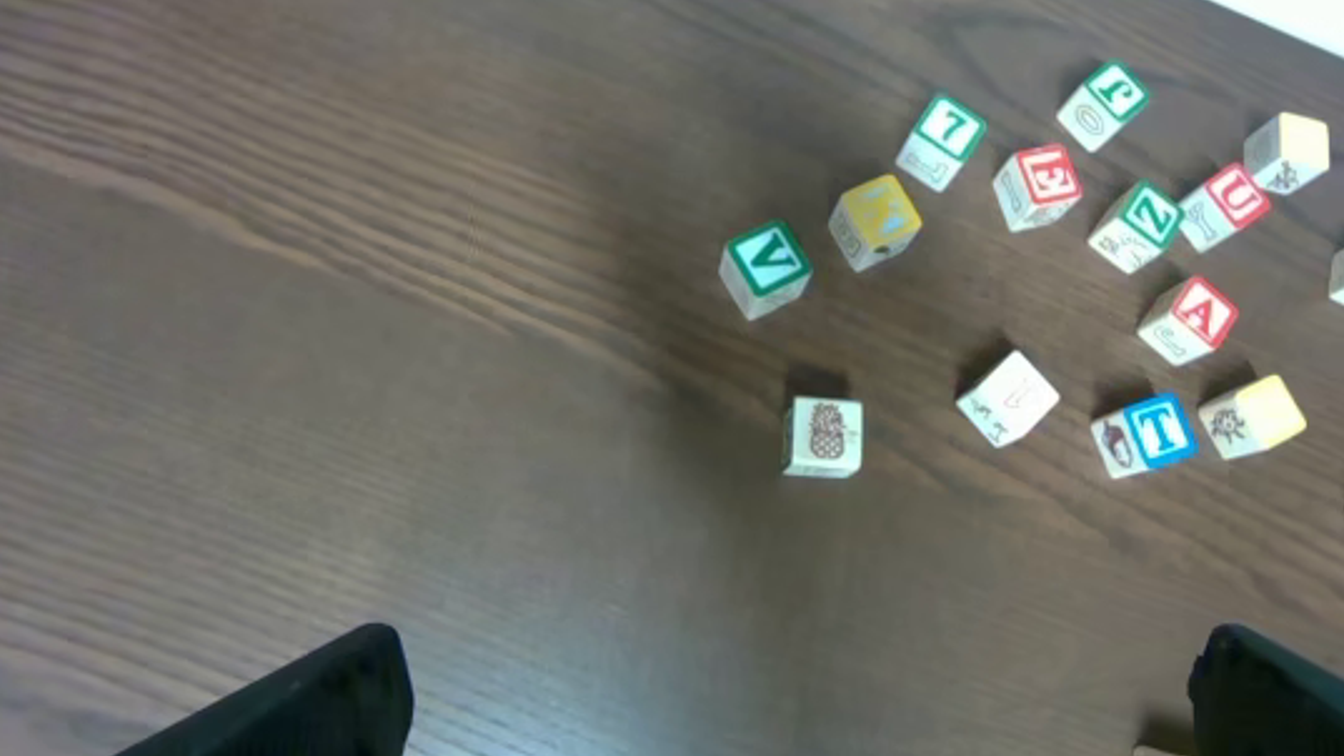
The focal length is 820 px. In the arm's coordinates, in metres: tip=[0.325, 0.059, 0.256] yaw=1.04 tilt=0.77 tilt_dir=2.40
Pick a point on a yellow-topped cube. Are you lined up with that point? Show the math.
Yellow-topped cube: at (874, 224)
Spot straight below the gripper: (664, 644)
Gap right in the picture ≈ 0.084 m
Gap up in the picture ≈ 0.191 m
Picture right, in the arm's axes = (cos(yaw), sin(yaw)) = (cos(1.04), sin(1.04)) = (0.506, 0.862)
Picture up, in the arm's axes = (-sin(yaw), cos(yaw)) = (-0.862, 0.506)
Move = gap right × picture right + gap up × picture up = 0.084 × (0.506, 0.862) + 0.191 × (-0.862, 0.506) = (-0.122, 0.169) m
New position = tip + move = (0.325, 0.059) + (-0.122, 0.169) = (0.203, 0.228) m
Distance to move = √((-0.122)² + 0.169²) = 0.208 m
Lined up (within 0.02 m)? 0.208 ≥ 0.02, so no
